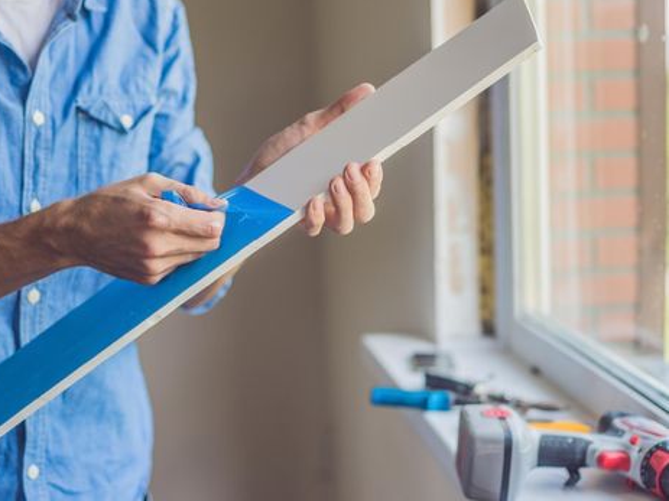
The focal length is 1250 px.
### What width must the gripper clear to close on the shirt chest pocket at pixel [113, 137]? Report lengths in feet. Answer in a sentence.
I'd say 0.3 feet.

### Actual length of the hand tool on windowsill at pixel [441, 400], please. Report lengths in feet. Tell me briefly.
Looks like 0.6 feet.

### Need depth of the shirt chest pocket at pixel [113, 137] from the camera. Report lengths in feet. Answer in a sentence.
It's roughly 4.0 feet from the lens.

